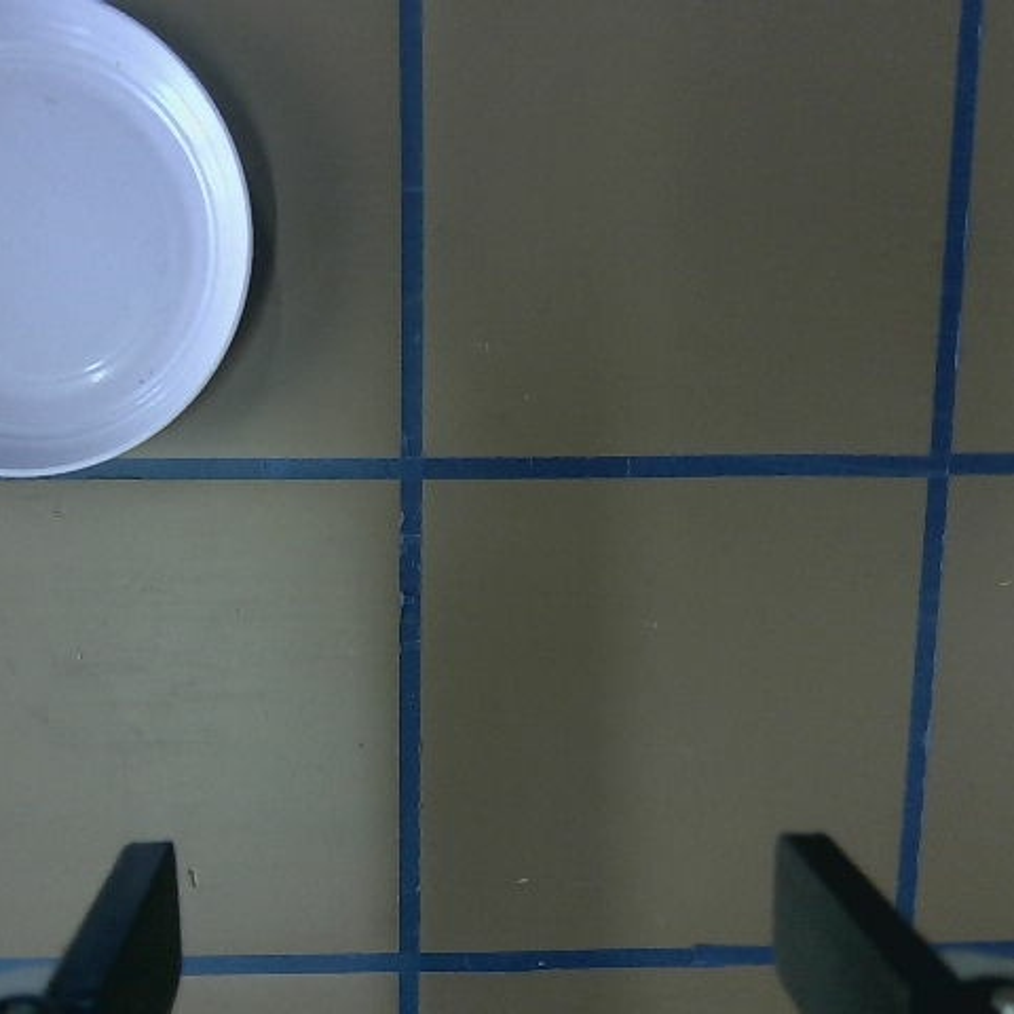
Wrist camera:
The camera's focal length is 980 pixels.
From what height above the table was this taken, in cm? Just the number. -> 43.6
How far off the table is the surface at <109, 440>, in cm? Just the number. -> 1.8
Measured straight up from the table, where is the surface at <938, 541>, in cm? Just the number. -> 0.0
